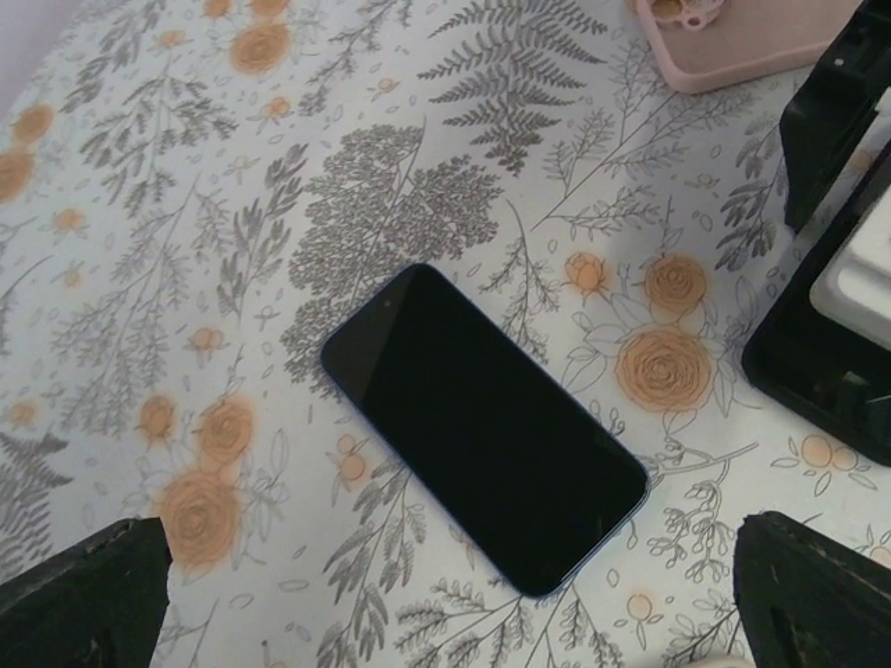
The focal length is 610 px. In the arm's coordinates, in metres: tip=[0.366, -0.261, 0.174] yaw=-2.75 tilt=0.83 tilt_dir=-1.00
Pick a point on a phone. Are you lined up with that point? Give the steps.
Phone: pixel (535, 479)
Spot straight below the gripper: (525, 562)
Error right in the picture: about 0.006 m
Error up in the picture: about 0.032 m
Picture right, in the arm's axes = (cos(yaw), sin(yaw)) = (cos(-2.75), sin(-2.75)) = (-0.924, -0.382)
Picture up, in the arm's axes = (-sin(yaw), cos(yaw)) = (0.382, -0.924)
Move = error right * picture right + error up * picture up = 0.006 * (-0.924, -0.382) + 0.032 * (0.382, -0.924) = (0.007, -0.032) m
Goal = tip + move = (0.366, -0.261) + (0.007, -0.032) = (0.373, -0.293) m
Distance to move = sqrt(0.007^2 + (-0.032)^2) = 0.033 m
Lined up (within 0.02 m)? 0.033 >= 0.02, so no
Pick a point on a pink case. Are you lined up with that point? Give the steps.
Pink case: pixel (765, 38)
Spot straight below the gripper: (525, 562)
Error right in the picture: about 0.135 m
Error up in the picture: about 0.246 m
Picture right, in the arm's axes = (cos(yaw), sin(yaw)) = (cos(-2.75), sin(-2.75)) = (-0.924, -0.382)
Picture up, in the arm's axes = (-sin(yaw), cos(yaw)) = (0.382, -0.924)
Move = error right * picture right + error up * picture up = 0.135 * (-0.924, -0.382) + 0.246 * (0.382, -0.924) = (-0.031, -0.279) m
Goal = tip + move = (0.366, -0.261) + (-0.031, -0.279) = (0.335, -0.540) m
Distance to move = sqrt((-0.031)^2 + (-0.279)^2) = 0.281 m
Lined up (within 0.02 m)? 0.281 >= 0.02, so no
